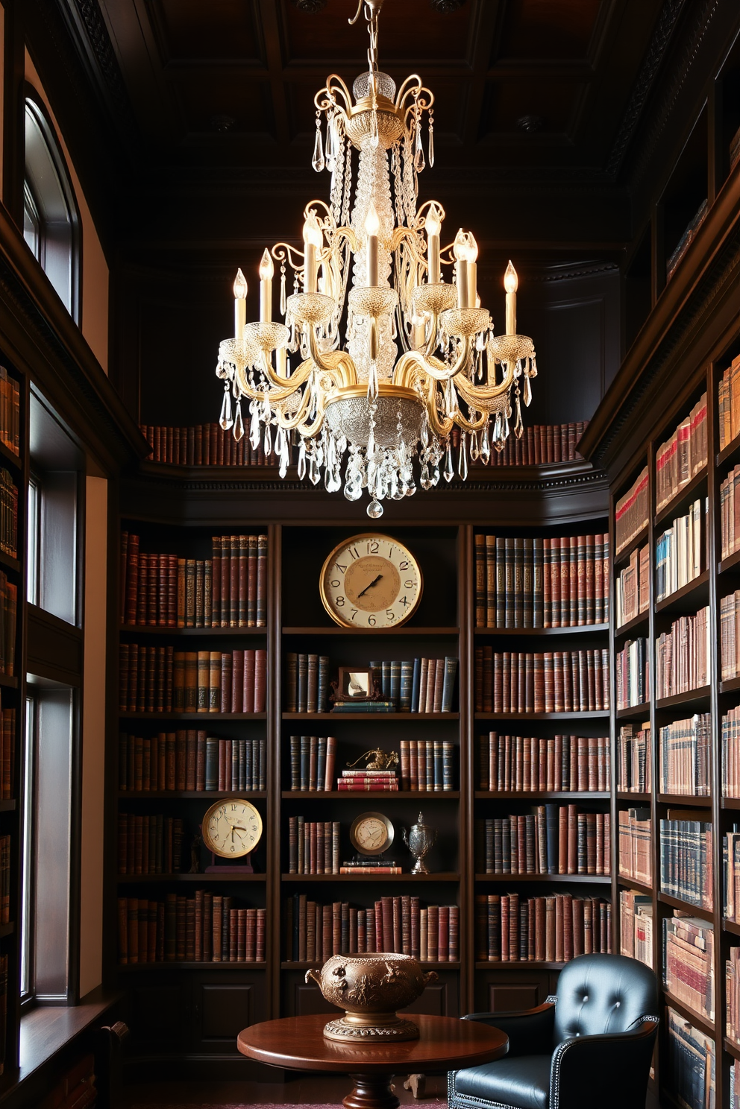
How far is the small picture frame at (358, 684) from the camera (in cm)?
662.9
